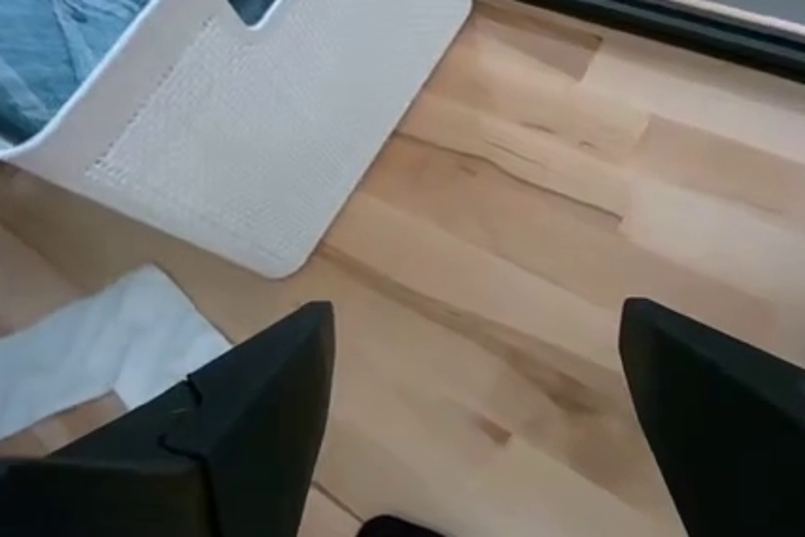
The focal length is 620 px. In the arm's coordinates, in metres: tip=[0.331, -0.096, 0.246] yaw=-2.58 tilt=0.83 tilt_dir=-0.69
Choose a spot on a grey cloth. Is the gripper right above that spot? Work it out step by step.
Grey cloth: pixel (6, 38)
Going straight down, the gripper lands at: (612, 452)
Error right in the picture ≈ -0.248 m
Error up in the picture ≈ 0.177 m
Picture right, in the arm's axes = (cos(yaw), sin(yaw)) = (cos(-2.58), sin(-2.58)) = (-0.846, -0.533)
Picture up, in the arm's axes = (-sin(yaw), cos(yaw)) = (0.533, -0.846)
Move = error right · picture right + error up · picture up = -0.248 · (-0.846, -0.533) + 0.177 · (0.533, -0.846) = (0.304, -0.018) m
Goal = tip + move = (0.331, -0.096) + (0.304, -0.018) = (0.635, -0.114) m
Distance to move = √(0.304² + (-0.018)²) = 0.305 m
Lined up (within 0.02 m)? 0.305 ≥ 0.02, so no
